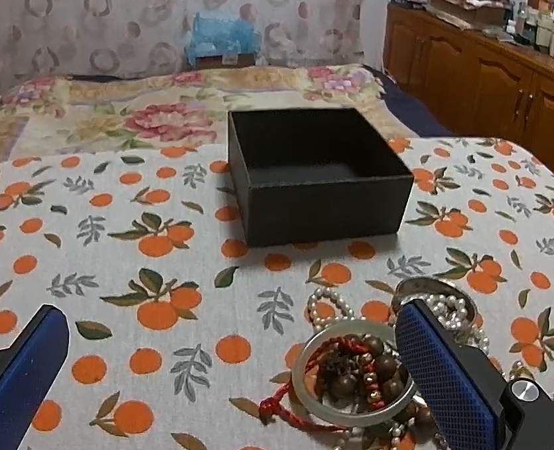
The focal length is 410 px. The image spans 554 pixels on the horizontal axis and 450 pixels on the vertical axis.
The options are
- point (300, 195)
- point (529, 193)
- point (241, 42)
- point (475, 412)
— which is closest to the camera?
point (475, 412)

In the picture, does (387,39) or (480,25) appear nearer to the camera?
(480,25)

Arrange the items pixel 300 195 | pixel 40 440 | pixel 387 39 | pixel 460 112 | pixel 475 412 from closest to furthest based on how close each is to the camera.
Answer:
pixel 475 412 → pixel 40 440 → pixel 300 195 → pixel 460 112 → pixel 387 39

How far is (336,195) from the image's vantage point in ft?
0.950

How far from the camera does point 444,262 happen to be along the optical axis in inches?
12.17

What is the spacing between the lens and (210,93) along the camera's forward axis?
1.319m

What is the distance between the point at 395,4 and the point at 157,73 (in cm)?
142.2

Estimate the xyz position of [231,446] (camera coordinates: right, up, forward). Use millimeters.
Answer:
(-21, -115, 189)

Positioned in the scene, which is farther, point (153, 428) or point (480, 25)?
point (480, 25)

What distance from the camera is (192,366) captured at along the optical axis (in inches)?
8.84

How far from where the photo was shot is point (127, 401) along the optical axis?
20.1cm

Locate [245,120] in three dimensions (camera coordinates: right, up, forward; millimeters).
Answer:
(-28, 97, 370)

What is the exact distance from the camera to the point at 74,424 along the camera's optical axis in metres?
0.183

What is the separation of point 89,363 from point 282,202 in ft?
0.545

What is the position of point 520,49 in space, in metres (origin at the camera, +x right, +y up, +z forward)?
(1.051, 0.703, 1.380)

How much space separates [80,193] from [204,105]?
0.967 meters

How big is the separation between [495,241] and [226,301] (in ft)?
0.796

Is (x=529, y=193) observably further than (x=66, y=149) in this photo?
No

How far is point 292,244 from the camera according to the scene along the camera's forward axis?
31.4 cm

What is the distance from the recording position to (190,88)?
4.338 ft

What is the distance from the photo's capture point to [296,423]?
7.88 inches

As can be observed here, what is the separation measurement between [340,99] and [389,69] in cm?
117.1

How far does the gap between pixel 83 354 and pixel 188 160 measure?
23.2 cm
